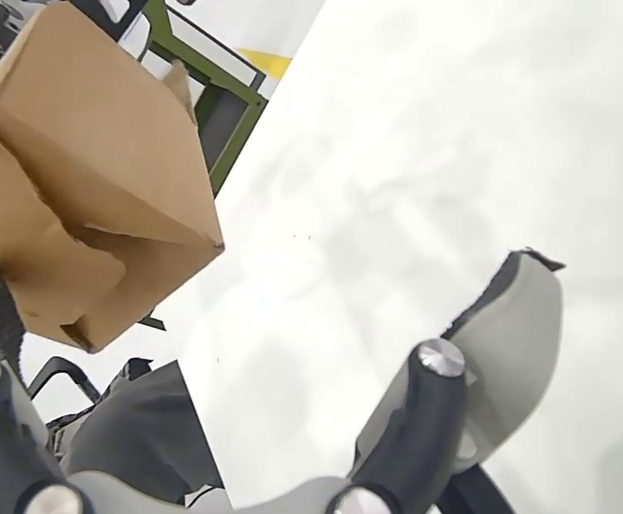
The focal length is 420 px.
Q: How far into the scene is pixel (622, 383), counting from the camera in centimetres? A rough figure will do.
A: ~24cm
Q: How far into the scene is pixel (526, 329), counting from the camera in centimetres? A rough figure will do.
A: ~9cm
Q: How far into the scene is pixel (585, 358), counting from the camera in centimetres? A rough figure will do.
A: ~25cm
Q: How far into the scene is pixel (350, 217), counting from the camera in centimetres? A rough figure will do.
A: ~41cm
Q: How far into the scene is pixel (405, 169), counting from the camera in centimetres? A rough figure will do.
A: ~38cm
Q: How far into the scene is pixel (68, 186), counting from the camera in centimetres? A rough figure will do.
A: ~11cm
